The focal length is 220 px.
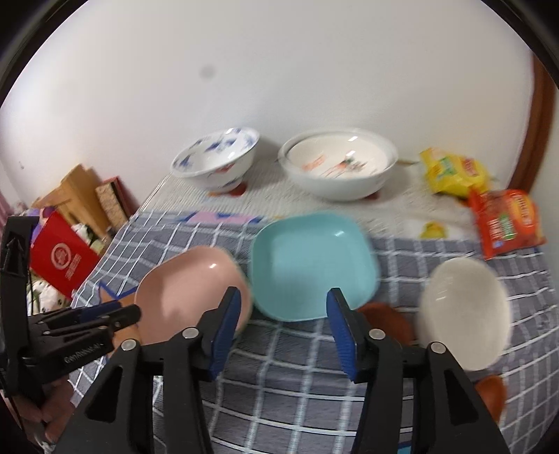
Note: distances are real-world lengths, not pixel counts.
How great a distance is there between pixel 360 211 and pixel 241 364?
26.4cm

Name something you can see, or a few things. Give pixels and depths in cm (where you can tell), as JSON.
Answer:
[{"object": "teal square plate", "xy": [314, 265], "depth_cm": 26.8}, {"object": "red box", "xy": [59, 258]}, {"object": "white bowl", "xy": [465, 311]}]

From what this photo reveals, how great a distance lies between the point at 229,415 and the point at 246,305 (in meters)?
0.127

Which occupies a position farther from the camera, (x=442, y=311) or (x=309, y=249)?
(x=309, y=249)

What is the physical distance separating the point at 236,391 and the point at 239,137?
458 mm

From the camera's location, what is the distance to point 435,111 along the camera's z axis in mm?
308

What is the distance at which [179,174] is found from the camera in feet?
1.110

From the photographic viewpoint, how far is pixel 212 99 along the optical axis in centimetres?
38.8

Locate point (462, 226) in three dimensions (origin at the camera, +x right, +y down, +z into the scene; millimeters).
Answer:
(294, -18, 265)

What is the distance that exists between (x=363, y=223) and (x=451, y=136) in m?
0.332

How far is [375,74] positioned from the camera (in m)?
0.295

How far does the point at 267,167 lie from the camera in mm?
451

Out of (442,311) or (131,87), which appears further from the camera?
(131,87)

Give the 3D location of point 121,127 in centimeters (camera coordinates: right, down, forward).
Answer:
(-49.5, -33.6, 45.0)

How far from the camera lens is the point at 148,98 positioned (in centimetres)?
38.5

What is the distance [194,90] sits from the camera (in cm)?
37.3

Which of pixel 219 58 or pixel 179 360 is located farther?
pixel 219 58

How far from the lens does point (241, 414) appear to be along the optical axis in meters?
0.162
